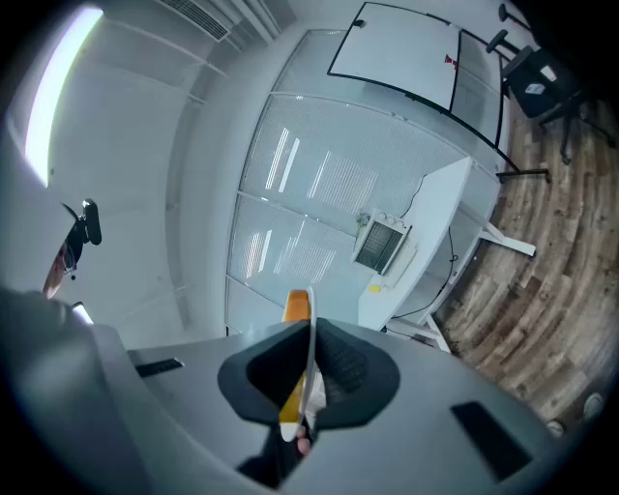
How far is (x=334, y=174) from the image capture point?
1178 millimetres

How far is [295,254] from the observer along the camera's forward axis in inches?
58.02

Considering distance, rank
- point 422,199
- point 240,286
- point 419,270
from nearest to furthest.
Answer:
point 419,270, point 422,199, point 240,286

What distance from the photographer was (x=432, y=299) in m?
1.161

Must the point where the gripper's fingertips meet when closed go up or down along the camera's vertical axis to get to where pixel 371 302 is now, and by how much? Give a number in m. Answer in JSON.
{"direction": "down", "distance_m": 0.357}

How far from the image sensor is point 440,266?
107.5cm

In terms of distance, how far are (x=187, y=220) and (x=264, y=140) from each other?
172.4 centimetres

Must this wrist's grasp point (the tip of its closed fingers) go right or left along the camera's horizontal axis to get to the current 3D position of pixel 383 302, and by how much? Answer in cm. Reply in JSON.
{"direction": "right", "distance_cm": 45.6}

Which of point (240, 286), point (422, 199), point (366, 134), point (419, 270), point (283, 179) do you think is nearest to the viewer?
point (419, 270)

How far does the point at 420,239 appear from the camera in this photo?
686 mm

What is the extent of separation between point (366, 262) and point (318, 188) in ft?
2.480

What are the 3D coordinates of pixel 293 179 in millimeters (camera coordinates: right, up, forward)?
(-163, 639, 1293)

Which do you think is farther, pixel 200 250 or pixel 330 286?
pixel 200 250

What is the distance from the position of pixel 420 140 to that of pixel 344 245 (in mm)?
1136

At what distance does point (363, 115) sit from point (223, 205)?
1736 mm

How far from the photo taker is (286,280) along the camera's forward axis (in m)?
1.585

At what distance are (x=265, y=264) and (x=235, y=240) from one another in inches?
19.66

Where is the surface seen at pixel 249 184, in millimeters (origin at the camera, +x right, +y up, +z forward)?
(-673, 687, 1446)

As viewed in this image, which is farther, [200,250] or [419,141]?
[200,250]

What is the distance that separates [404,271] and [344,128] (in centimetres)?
123.0

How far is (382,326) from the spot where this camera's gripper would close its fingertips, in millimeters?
804

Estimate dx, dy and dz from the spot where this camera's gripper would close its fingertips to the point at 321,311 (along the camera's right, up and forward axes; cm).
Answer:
(12.6, -67.0, 144.4)

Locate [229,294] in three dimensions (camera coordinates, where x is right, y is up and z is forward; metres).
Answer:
(-1.224, -0.712, 1.980)

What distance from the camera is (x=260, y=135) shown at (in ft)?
4.172

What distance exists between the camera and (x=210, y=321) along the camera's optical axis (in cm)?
239.9

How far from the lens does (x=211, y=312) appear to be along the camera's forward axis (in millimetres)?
2283

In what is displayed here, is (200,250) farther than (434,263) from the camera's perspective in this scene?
Yes
